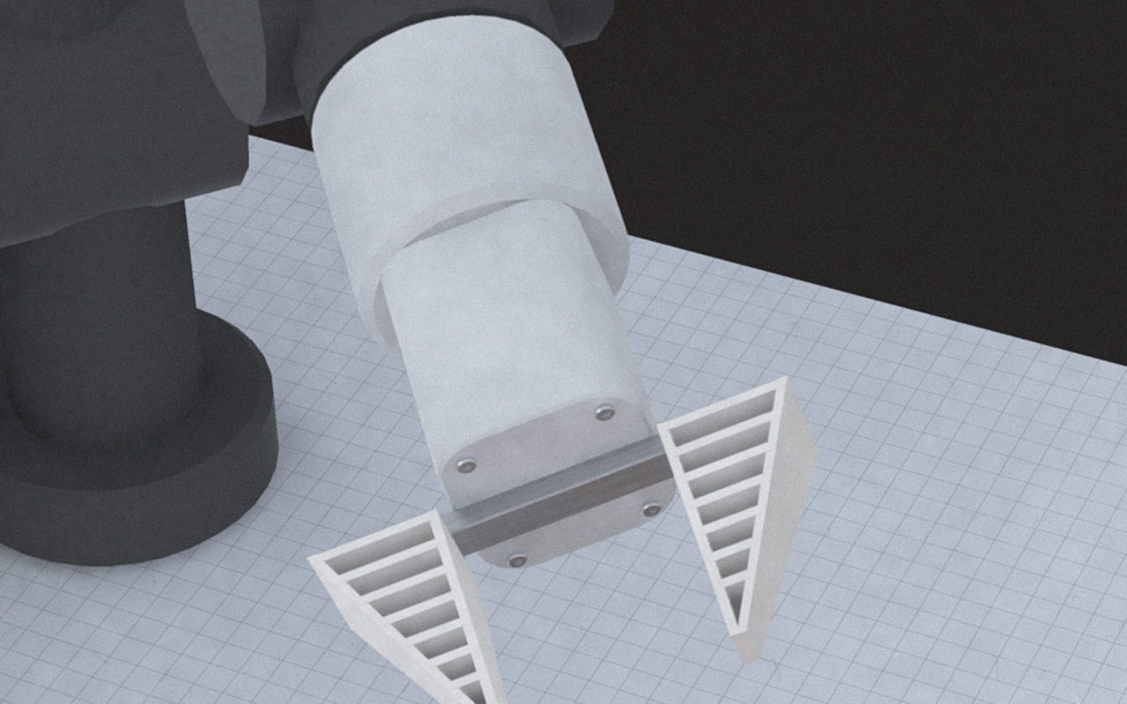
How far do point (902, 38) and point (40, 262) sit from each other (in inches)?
20.15

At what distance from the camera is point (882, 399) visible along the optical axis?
1.435 meters

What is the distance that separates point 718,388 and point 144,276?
0.758ft

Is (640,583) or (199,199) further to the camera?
(199,199)

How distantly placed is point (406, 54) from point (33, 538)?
455 mm

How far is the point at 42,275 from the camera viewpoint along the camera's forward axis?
1323 mm

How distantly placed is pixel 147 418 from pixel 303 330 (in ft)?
0.404

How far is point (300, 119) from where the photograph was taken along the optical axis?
189.2 centimetres

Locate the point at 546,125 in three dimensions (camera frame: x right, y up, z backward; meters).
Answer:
(-0.004, 0.055, -0.950)

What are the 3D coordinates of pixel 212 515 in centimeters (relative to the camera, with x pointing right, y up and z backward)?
(-12.3, -5.7, -137.4)

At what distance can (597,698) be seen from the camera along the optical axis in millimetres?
1317

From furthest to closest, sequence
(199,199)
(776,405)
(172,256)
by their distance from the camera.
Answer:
(199,199)
(172,256)
(776,405)

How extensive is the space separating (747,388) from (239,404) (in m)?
0.190

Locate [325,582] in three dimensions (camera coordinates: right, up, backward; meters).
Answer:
(-0.055, -0.053, -0.908)

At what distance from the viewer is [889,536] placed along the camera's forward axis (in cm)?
137.6

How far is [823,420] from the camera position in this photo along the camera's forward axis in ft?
4.681

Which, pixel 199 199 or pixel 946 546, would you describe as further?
pixel 199 199

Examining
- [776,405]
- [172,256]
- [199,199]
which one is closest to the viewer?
[776,405]

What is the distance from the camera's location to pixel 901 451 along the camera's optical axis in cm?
141.2

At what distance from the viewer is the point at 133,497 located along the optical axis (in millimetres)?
1354

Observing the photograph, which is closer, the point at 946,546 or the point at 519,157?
the point at 519,157

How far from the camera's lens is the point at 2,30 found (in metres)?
1.271

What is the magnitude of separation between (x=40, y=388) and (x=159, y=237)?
74 mm
